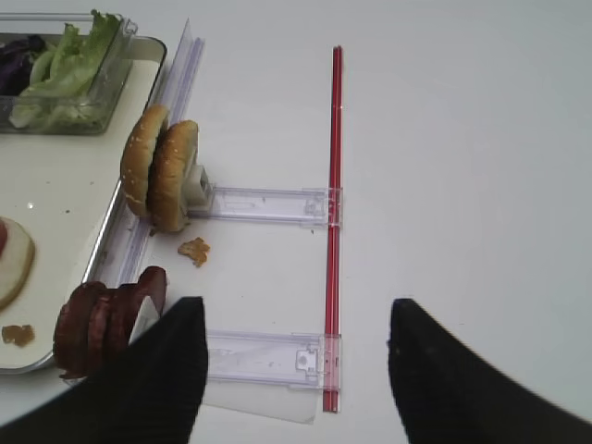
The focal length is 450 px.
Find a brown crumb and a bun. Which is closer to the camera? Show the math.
Brown crumb: at (196, 249), depth: about 37.4 cm
Bun: at (151, 125), depth: about 32.4 cm
Compare the depths: 32.4 < 37.4
Closer: bun
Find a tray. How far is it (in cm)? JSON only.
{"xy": [58, 179], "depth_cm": 41.6}
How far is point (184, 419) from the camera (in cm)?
7.8
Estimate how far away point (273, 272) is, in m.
0.36
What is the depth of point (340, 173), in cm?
42.2
